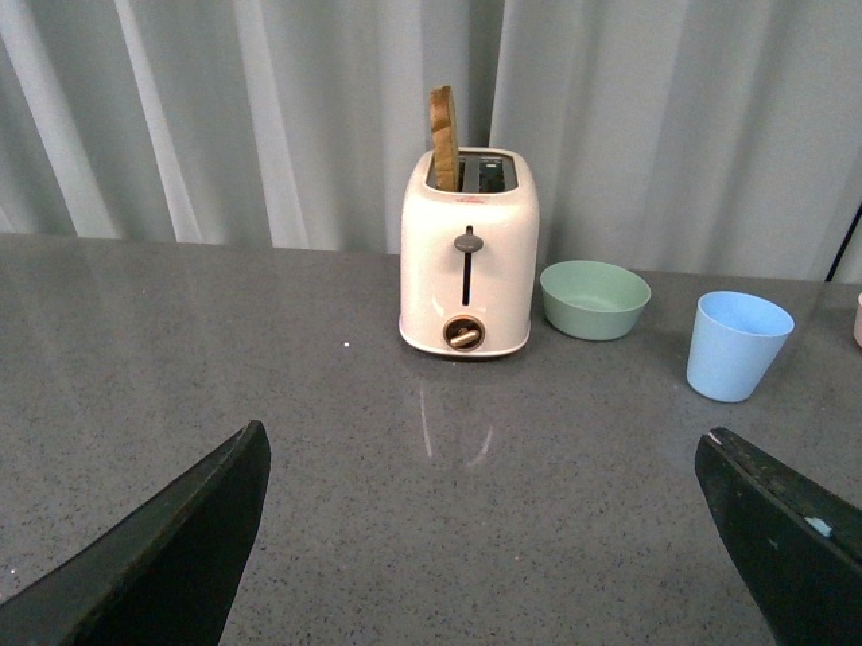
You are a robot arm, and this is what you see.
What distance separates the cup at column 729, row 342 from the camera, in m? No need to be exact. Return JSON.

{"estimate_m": 0.46}

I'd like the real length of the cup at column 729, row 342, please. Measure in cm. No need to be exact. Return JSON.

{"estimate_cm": 10}

